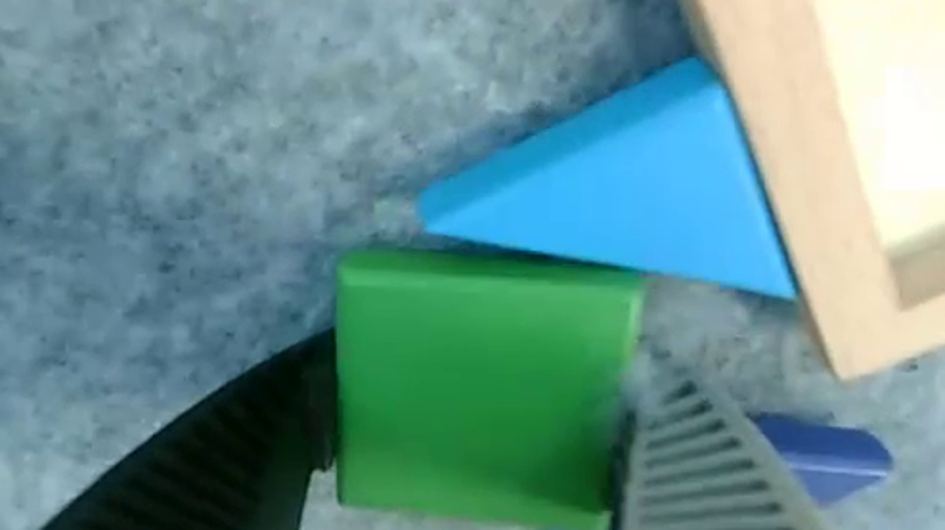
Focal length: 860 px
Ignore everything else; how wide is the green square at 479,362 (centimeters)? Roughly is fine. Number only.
3
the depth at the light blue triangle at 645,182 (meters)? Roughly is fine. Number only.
0.10
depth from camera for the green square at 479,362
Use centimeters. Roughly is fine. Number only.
10
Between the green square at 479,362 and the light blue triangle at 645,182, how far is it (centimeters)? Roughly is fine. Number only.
3
